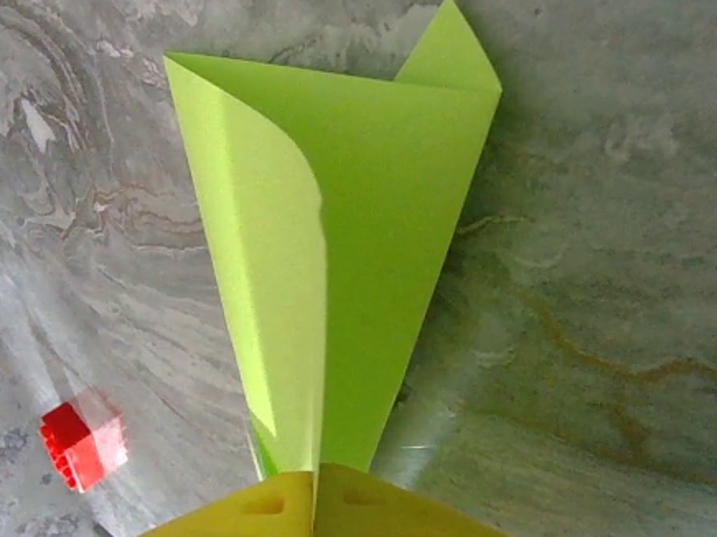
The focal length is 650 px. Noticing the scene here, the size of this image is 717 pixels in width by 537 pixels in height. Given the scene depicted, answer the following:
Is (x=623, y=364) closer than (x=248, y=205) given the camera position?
Yes

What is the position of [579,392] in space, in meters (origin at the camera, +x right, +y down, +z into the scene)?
(0.030, 0.017, 0.092)

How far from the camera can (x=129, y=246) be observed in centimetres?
19.3

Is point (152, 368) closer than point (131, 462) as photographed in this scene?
Yes

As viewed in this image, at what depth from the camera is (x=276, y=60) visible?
0.338 ft

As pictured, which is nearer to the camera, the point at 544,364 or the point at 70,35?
the point at 544,364

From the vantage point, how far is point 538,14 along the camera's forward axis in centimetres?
7.0

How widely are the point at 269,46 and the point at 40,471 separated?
2.410 feet

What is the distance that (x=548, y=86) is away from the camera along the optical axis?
7.3cm

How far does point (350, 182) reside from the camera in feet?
0.287

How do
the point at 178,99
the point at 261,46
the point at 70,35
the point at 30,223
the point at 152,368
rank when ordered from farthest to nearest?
the point at 30,223
the point at 152,368
the point at 70,35
the point at 178,99
the point at 261,46

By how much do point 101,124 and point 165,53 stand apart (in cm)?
5.0

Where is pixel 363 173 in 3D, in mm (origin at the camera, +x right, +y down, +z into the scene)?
(1, -13, 86)

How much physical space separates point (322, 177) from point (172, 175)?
0.236ft

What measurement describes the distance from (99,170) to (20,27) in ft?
0.150

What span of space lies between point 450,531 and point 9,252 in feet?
1.068

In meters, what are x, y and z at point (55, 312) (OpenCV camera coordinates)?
(-0.154, 0.022, 0.315)

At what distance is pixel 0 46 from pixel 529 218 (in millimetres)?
183

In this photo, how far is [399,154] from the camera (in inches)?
3.26

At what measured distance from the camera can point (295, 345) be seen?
0.123m

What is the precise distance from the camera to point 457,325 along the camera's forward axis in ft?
0.339

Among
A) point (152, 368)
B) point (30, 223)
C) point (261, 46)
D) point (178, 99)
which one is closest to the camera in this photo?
point (261, 46)

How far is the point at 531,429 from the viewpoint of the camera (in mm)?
103
